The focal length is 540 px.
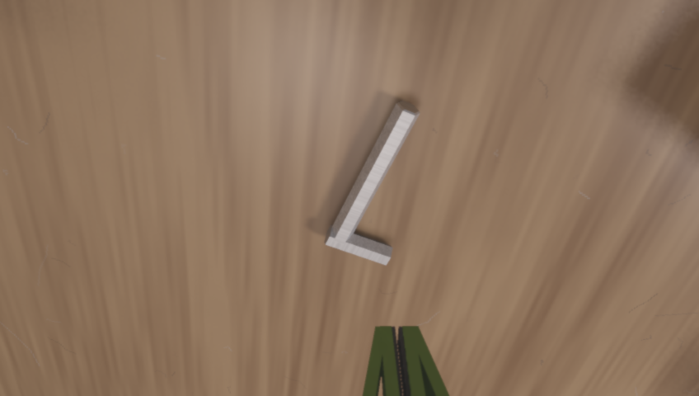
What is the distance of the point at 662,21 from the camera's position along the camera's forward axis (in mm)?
149

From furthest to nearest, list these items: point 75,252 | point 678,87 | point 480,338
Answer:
point 480,338
point 75,252
point 678,87

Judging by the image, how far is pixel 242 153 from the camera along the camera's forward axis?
0.177 m

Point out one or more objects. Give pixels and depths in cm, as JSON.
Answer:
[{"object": "hex key", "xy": [370, 186], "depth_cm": 17.5}]

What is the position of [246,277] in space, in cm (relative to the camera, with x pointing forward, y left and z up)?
(20.9, 4.0, -3.1)

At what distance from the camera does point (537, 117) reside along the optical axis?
16.6cm

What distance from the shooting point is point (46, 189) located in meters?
0.188

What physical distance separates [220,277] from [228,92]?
79 millimetres

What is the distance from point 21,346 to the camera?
237mm

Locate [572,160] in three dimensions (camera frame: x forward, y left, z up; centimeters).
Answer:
(17.5, -7.2, 1.2)

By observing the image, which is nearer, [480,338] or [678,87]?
[678,87]

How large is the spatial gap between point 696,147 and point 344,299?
132mm

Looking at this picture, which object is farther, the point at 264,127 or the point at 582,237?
the point at 582,237

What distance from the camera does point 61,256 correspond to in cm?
20.6

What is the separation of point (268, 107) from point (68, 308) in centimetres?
12.9

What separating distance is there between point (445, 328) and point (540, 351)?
44 millimetres

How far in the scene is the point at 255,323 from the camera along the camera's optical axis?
0.224 meters

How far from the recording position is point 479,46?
0.506 feet
